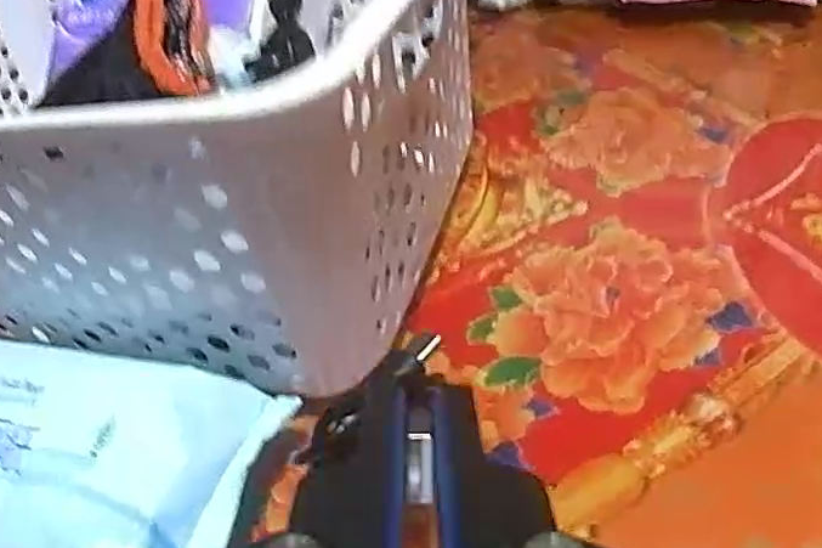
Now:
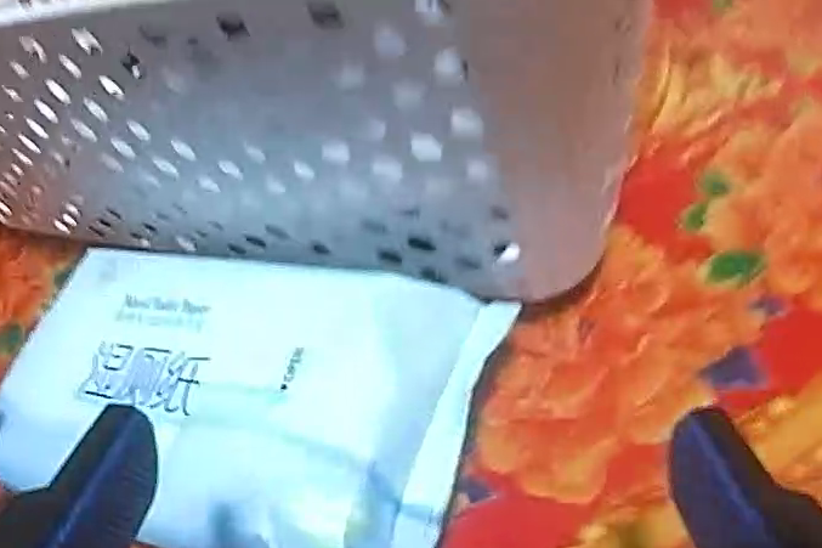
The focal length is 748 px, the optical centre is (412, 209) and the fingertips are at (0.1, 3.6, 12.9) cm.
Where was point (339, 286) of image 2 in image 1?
[147, 376]
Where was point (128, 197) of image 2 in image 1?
out of view
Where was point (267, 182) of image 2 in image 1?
[92, 285]
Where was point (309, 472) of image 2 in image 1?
[108, 525]
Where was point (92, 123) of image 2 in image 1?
out of view
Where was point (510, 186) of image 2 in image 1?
[279, 298]
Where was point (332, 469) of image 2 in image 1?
[127, 523]
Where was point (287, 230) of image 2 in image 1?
[114, 327]
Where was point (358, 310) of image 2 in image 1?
[160, 396]
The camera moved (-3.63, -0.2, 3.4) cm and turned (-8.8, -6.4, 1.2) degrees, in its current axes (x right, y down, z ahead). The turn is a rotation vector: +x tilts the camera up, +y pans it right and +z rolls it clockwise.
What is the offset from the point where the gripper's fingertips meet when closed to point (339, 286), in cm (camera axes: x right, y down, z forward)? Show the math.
Same point in image 1: (147, 376)
Lens distortion: too large to triangulate
Estimated depth ≈ 19.6 cm
Right of the camera = (x - centre x) * depth / focal length = (339 - 412) * 19.6 / 748 = -1.9 cm
Down from the camera = (y - centre y) * depth / focal length = (286 - 209) * 19.6 / 748 = 2.0 cm
Offset = (right, down, depth) - fingertips = (-1.9, 2.0, 19.6) - (0.1, 3.6, 12.9) = (-2.0, -1.6, 6.7) cm
If I closed now, would that point be between the fingertips? no
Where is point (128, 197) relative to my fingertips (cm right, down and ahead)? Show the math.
Same point in image 1: out of view, so can't triangulate
Estimated depth ≈ 23.1 cm
Right of the camera ≈ -9.3 cm
Down from the camera ≈ -0.4 cm
Offset = (right, down, depth) - fingertips = (-9.3, -0.4, 23.1) - (0.1, 3.6, 12.9) = (-9.4, -4.0, 10.2) cm
If I closed now, would that point be between the fingertips? no
